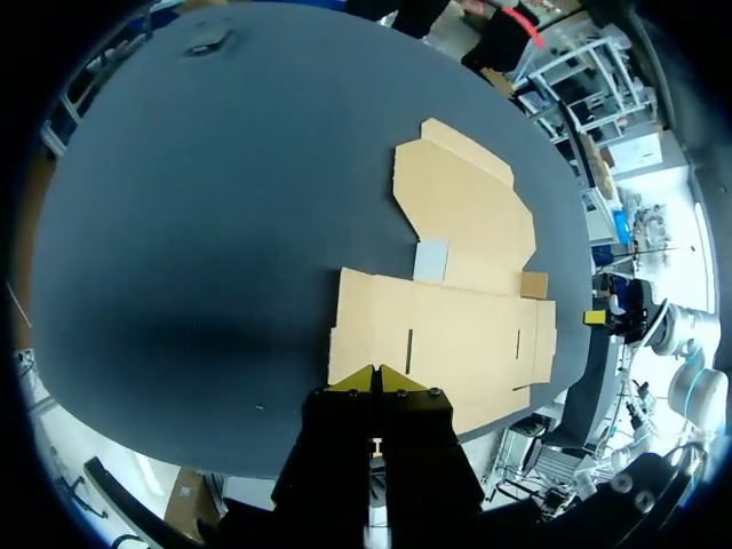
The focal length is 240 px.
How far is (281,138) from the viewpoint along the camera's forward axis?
18.6 cm

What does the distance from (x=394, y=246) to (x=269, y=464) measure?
24.3 centimetres

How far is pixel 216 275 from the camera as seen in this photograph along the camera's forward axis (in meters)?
0.16

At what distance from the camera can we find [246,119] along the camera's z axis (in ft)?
0.56

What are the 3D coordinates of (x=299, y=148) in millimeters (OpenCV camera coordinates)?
(-73, -127, 193)

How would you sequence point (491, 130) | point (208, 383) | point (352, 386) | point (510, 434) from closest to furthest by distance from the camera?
point (352, 386), point (208, 383), point (491, 130), point (510, 434)

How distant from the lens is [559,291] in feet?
1.26

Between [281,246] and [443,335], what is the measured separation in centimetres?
18.1

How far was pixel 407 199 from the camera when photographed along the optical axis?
0.774 ft

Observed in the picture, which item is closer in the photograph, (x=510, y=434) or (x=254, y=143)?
(x=254, y=143)

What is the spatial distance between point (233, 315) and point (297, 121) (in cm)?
19.2

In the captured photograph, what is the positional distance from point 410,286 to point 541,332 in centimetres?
26.3

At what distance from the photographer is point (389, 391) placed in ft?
0.28

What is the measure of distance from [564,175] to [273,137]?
737 millimetres

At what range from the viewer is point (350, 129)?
0.22m

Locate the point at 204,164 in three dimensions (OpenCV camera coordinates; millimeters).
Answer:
(-153, -105, 154)

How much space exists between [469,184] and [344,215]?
181mm

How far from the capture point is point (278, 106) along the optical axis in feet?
0.60

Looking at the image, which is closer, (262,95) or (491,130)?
(262,95)

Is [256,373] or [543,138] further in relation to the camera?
[543,138]

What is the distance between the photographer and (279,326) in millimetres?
178

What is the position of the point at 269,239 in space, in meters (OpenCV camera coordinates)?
(-0.087, -0.035, 0.179)

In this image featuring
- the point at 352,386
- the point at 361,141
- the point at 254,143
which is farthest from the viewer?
the point at 361,141
